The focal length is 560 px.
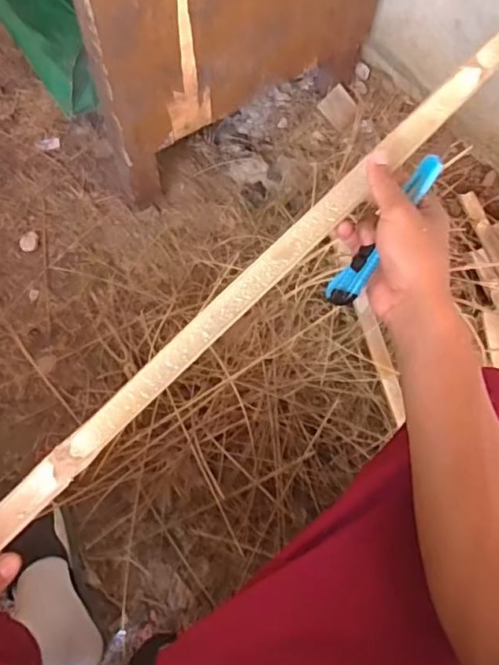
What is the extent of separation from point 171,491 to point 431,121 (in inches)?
23.85

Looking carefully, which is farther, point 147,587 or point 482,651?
point 147,587

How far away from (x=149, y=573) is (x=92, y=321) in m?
0.38

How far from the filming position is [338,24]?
89.0cm

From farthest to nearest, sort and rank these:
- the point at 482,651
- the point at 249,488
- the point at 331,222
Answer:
the point at 249,488, the point at 331,222, the point at 482,651

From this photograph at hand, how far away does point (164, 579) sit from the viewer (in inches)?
31.68

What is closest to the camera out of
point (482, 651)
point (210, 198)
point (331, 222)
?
point (482, 651)

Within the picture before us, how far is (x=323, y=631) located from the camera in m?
0.45

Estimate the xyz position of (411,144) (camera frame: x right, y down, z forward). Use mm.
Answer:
(136, -159, 460)

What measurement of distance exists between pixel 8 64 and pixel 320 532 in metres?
1.10

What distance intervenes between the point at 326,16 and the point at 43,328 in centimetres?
67.5

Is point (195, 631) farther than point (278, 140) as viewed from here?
No

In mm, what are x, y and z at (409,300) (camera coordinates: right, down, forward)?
(116, -24, 406)

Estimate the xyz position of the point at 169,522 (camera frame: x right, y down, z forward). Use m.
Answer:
(-0.115, 0.270, 0.816)

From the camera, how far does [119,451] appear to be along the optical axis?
80.5cm

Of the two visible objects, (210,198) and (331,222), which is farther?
(210,198)

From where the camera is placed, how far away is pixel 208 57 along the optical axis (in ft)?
2.53

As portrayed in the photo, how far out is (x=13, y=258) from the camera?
38.06 inches

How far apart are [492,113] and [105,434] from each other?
2.571 feet

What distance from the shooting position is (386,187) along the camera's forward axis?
0.41 m

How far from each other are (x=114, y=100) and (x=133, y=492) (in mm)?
550

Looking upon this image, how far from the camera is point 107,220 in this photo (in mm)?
974

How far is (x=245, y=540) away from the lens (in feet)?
2.60
